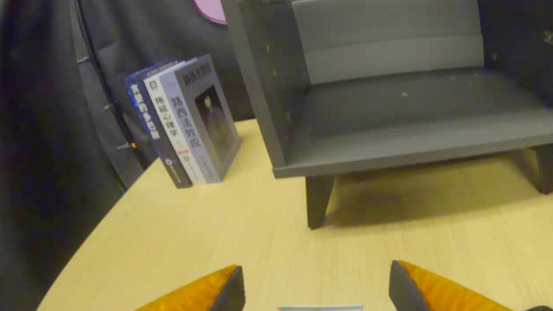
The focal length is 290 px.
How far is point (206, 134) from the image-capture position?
0.55m

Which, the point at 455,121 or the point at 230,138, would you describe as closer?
the point at 455,121

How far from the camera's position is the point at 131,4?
0.65 metres

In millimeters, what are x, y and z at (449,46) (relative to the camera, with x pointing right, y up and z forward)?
(318, 241, 441)

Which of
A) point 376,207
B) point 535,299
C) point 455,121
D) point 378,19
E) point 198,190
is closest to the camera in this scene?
point 535,299

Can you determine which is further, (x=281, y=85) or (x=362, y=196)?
(x=362, y=196)

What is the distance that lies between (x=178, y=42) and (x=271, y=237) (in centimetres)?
62.5

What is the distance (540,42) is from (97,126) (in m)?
1.15

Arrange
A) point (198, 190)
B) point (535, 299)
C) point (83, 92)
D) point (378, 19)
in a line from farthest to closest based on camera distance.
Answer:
point (83, 92)
point (198, 190)
point (378, 19)
point (535, 299)

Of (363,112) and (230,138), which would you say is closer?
(363,112)

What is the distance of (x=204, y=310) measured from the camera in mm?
97

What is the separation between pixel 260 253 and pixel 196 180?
0.917ft

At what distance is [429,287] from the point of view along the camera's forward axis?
3.93 inches

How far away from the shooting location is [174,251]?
1.395 feet

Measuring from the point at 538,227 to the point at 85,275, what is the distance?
726 millimetres

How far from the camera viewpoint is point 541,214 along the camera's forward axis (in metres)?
0.25

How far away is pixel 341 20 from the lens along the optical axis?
461 mm

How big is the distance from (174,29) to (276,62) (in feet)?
1.72

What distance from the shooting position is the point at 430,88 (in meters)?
0.40

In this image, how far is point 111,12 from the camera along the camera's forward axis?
0.66 metres

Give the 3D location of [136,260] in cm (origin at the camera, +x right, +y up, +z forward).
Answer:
(-24.3, -20.0, 42.3)

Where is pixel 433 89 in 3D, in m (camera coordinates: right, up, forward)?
(0.244, 0.122, 0.398)

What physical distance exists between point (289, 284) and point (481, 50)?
574 mm
